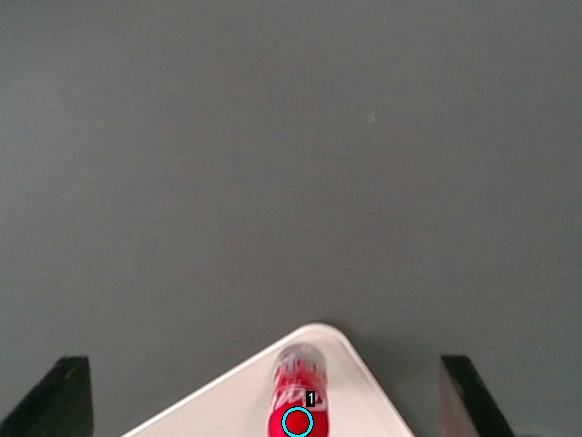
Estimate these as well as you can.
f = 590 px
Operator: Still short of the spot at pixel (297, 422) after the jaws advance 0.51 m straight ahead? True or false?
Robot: False.
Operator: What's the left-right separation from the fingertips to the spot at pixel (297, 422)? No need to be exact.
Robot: 0.01 m to the right.
